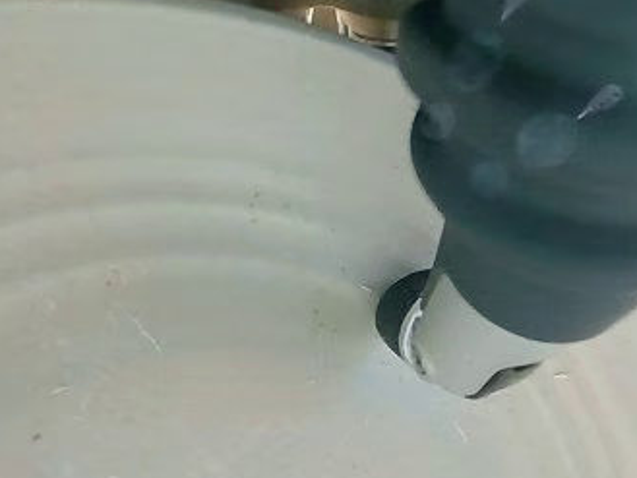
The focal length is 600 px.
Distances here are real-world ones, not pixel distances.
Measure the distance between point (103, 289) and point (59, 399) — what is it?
18mm

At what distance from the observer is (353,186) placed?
0.099 metres

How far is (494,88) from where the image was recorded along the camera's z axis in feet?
0.148

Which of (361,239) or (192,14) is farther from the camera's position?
(361,239)

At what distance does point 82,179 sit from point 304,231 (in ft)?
0.120

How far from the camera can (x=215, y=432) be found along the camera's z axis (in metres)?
0.099

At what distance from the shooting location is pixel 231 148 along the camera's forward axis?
91 millimetres

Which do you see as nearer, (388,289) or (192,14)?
(192,14)

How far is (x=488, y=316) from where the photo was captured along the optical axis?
0.221ft

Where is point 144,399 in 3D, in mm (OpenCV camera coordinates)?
(-28, 26, 97)

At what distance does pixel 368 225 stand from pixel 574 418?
0.176 ft

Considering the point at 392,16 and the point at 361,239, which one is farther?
the point at 361,239

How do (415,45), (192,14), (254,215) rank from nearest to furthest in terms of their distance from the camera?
(415,45) → (192,14) → (254,215)

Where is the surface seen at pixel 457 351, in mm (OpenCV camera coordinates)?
(18, 15, 77)

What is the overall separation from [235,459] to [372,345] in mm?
32

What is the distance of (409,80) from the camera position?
0.168 feet

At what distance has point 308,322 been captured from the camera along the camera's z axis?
109 millimetres

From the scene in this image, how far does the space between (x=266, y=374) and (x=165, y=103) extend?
49mm

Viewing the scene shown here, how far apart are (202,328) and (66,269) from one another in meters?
0.023

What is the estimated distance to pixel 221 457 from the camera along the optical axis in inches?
3.86

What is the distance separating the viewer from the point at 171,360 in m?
0.100

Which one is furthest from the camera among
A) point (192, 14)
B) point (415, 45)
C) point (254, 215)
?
point (254, 215)

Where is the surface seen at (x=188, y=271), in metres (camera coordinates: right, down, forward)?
(-0.022, 0.006, 0.102)
